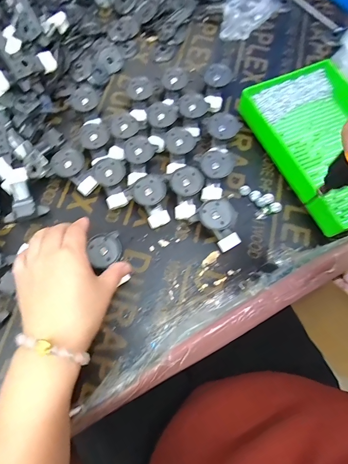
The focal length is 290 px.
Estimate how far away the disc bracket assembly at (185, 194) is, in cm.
39.6
